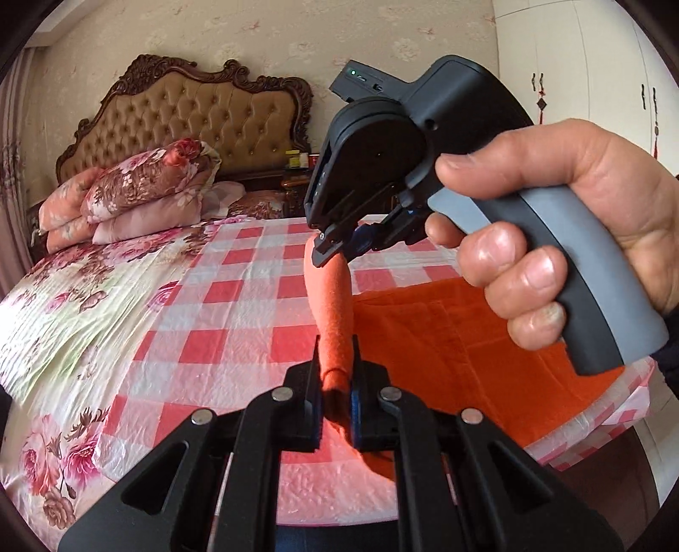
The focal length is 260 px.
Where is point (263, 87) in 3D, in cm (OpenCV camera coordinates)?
(-41.9, -106.6, 112.5)

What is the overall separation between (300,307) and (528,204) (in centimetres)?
29.8

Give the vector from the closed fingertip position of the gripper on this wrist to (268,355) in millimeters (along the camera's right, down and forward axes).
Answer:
(-77, 49, 142)

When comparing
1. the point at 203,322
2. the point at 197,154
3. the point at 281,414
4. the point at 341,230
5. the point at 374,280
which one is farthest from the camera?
the point at 197,154

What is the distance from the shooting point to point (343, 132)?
9.4cm

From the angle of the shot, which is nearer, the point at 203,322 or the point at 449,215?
the point at 449,215

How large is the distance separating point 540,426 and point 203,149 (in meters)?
1.442

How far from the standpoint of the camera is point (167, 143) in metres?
1.196

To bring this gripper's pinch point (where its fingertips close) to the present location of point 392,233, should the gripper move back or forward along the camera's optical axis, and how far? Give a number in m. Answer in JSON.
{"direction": "forward", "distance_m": 0.058}

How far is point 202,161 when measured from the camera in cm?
102.8

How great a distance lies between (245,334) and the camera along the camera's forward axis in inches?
11.71

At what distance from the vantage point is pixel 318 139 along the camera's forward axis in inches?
55.11

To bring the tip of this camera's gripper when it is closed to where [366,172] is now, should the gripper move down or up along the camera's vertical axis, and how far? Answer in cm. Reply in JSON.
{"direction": "up", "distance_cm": 8.3}

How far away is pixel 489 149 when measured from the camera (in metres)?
0.072

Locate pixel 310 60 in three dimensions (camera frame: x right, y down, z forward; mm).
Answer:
(-164, -1267, 1119)

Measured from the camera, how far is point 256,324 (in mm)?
312

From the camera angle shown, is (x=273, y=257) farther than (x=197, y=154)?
No

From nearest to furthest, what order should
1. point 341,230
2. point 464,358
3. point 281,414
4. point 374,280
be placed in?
point 281,414
point 341,230
point 464,358
point 374,280

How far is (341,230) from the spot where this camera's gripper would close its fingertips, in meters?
0.071

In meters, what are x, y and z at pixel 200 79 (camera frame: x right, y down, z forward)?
(-0.802, -1.153, 1.015)

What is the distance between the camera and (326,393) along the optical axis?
89mm

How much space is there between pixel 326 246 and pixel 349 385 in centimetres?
10.8

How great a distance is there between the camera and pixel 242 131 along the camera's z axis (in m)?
1.242

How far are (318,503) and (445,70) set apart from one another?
267 mm

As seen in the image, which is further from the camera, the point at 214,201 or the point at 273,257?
the point at 214,201

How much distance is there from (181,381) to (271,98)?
4.796 feet

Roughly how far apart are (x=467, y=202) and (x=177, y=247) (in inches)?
37.09
